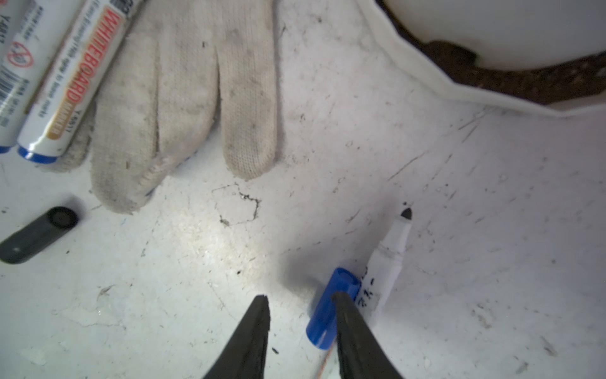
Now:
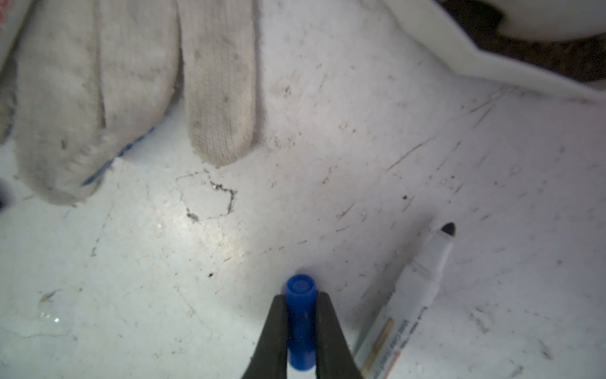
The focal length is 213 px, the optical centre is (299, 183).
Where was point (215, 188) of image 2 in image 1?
[243, 197]
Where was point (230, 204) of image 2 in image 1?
[255, 211]
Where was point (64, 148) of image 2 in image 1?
[128, 167]
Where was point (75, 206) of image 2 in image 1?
[132, 214]
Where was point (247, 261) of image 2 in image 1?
[270, 260]
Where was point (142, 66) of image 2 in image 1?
[189, 103]
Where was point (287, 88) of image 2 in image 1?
[302, 115]
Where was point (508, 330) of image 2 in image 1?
[510, 327]
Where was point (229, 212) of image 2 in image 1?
[254, 218]
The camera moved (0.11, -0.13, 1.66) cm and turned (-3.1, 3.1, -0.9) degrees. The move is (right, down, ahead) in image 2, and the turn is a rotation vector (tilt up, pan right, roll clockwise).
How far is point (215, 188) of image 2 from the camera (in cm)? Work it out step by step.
Match in image 1: (243, 197)
Lens distortion: small
With the camera's turn undone = (243, 197) rotated by (3.1, -3.1, 0.9) degrees = (230, 185)
Shift in x = 230 - 215 = 15 px
Pixels from centre = 230 - 299 = -69 px
Depth = (focal length * move right - pixels from centre * move ahead) / shift = (213 * 0.11 - (-69) * 1.66) / 15 = (23.43 - (-114.54)) / 15 = 137.97 / 15 = 9.2 cm
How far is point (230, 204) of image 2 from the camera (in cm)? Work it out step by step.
Match in image 1: (255, 211)
Lens distortion: small
With the camera's turn undone = (255, 211) rotated by (3.1, -3.1, 0.9) degrees = (243, 199)
Shift in x = 243 - 230 = 13 px
Pixels from centre = 243 - 299 = -56 px
Depth = (focal length * move right - pixels from centre * move ahead) / shift = (213 * 0.11 - (-56) * 1.66) / 13 = (23.43 - (-92.96)) / 13 = 116.39 / 13 = 9.0 cm
